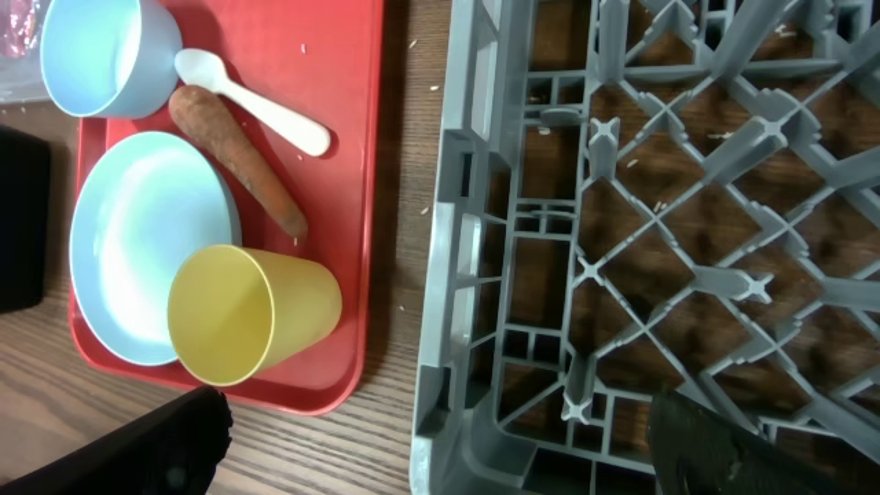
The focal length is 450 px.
Determine, in the wrist camera frame, whether the TCP must shift up or down to point straight at the orange-brown stick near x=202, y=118.
Answer: up
Distance from the jaw tips to the orange-brown stick along the approach axis?
Answer: about 24.9cm
Is the orange-brown stick right of the gripper or left of it?
Answer: left
